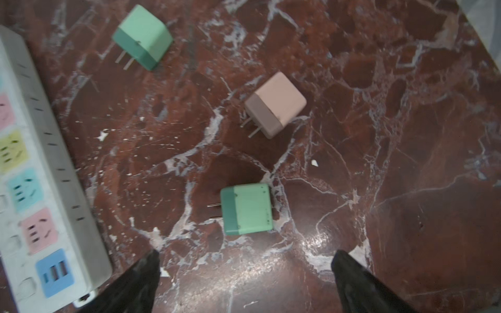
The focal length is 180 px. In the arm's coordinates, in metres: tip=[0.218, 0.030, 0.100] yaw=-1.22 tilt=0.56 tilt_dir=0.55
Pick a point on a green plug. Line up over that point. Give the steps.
Green plug: at (246, 209)
Going straight down, the gripper lands at: (250, 222)
Offset right in the picture ~ -0.003 m
Offset up in the picture ~ 0.011 m
Picture right, in the arm's axes = (cos(yaw), sin(yaw)) = (cos(-1.22), sin(-1.22)) = (0.344, -0.939)
Picture up, in the arm's axes = (-sin(yaw), cos(yaw)) = (0.939, 0.344)
Move = offset right * picture right + offset up * picture up = -0.003 * (0.344, -0.939) + 0.011 * (0.939, 0.344) = (0.009, 0.007) m
Goal = tip + move = (0.218, 0.030) + (0.009, 0.007) = (0.227, 0.037) m
Distance to move = sqrt(0.009**2 + 0.007**2) = 0.011 m
Lined up before moving (within 0.02 m)? 0.011 < 0.02, so yes
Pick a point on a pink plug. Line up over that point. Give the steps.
Pink plug: at (275, 104)
Going straight down, the gripper lands at: (250, 222)
Offset right in the picture ~ 0.024 m
Offset up in the picture ~ 0.102 m
Picture right, in the arm's axes = (cos(yaw), sin(yaw)) = (cos(-1.22), sin(-1.22)) = (0.344, -0.939)
Picture up, in the arm's axes = (-sin(yaw), cos(yaw)) = (0.939, 0.344)
Move = offset right * picture right + offset up * picture up = 0.024 * (0.344, -0.939) + 0.102 * (0.939, 0.344) = (0.104, 0.013) m
Goal = tip + move = (0.218, 0.030) + (0.104, 0.013) = (0.322, 0.043) m
Distance to move = sqrt(0.104**2 + 0.013**2) = 0.105 m
Lined up before moving (within 0.02 m)? 0.105 >= 0.02, so no
